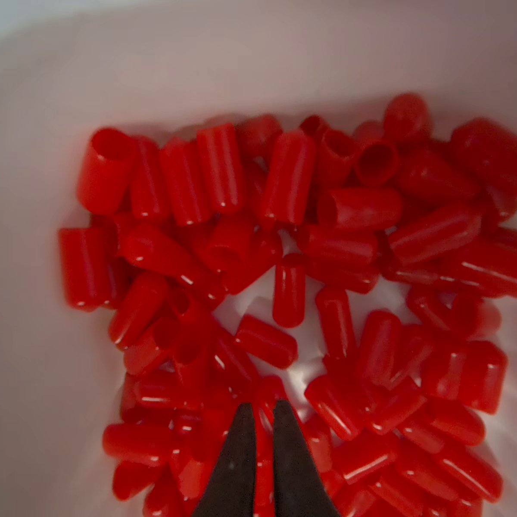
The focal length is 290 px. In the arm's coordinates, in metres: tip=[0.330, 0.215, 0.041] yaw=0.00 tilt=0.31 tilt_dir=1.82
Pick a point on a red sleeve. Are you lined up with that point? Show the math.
Red sleeve: at (269, 390)
Spot straight below the gripper: (264, 388)
Error right in the image ≈ 0.002 m
Error up in the image ≈ 0.000 m
Image right, in the arm's axes = (cos(yaw), sin(yaw)) = (cos(0.00), sin(0.00)) = (1.000, 0.000)
Image up, in the arm's axes = (-sin(yaw), cos(yaw)) = (0.000, 1.000)
Move = error right * image right + error up * image up = 0.002 * (1.000, 0.000) + 0.000 * (0.000, 1.000) = (0.002, 0.000) m
Goal = tip + move = (0.330, 0.215) + (0.002, 0.000) = (0.332, 0.215) m
Length of the move = sqrt(0.002^2 + 0.000^2) = 0.002 m
Lined up (within 0.02 m)? 0.002 < 0.02, so yes
